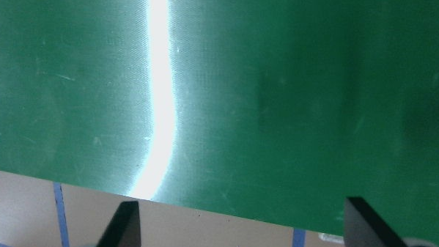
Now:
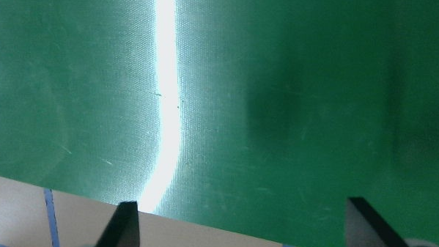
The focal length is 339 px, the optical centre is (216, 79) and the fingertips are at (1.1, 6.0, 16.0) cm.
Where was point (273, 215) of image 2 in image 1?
[278, 201]
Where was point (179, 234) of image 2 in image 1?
[185, 226]
